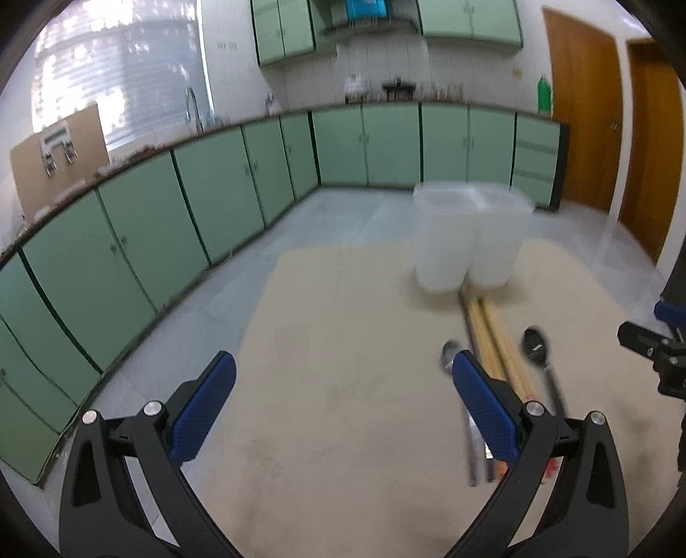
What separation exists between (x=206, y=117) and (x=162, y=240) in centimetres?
121.3

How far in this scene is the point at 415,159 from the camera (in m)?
1.879

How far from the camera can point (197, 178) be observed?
3.738ft

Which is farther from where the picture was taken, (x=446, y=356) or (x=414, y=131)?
(x=414, y=131)

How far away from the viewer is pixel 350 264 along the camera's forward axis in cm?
41.5

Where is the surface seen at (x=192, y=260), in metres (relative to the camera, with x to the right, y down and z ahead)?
(-0.813, -0.110, 1.235)

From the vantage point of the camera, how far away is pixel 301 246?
1.519 m

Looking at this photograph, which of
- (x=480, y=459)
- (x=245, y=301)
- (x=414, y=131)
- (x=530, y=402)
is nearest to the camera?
(x=530, y=402)

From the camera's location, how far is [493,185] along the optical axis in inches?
68.03

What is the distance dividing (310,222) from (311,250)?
1367 millimetres

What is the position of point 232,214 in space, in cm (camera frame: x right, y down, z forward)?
(-66.6, -39.6, 142.6)

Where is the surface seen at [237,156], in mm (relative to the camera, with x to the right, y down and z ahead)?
(-635, -732, 1336)

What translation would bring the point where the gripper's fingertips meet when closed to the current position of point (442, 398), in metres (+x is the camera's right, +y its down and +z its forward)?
(0.093, 0.078, 0.092)

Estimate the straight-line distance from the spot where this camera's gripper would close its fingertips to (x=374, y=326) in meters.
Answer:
0.183

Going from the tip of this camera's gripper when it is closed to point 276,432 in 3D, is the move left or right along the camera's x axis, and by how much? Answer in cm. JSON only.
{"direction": "left", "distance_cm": 6.5}

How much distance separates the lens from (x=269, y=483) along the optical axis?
171 millimetres

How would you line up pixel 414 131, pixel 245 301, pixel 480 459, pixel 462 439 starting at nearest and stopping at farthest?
pixel 480 459, pixel 462 439, pixel 245 301, pixel 414 131

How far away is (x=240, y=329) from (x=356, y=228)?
94.3 cm

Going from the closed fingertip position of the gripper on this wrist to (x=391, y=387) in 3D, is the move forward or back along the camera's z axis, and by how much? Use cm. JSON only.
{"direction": "forward", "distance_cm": 11.1}

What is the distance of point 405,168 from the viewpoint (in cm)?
196.5

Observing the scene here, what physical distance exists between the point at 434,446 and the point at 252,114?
262.3 cm

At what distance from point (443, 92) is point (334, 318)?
7.000ft

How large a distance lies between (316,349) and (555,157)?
85.59 inches

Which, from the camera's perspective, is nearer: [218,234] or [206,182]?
[206,182]

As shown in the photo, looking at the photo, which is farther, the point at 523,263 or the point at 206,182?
the point at 206,182

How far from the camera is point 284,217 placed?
1.902m

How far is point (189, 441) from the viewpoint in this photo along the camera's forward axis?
64mm
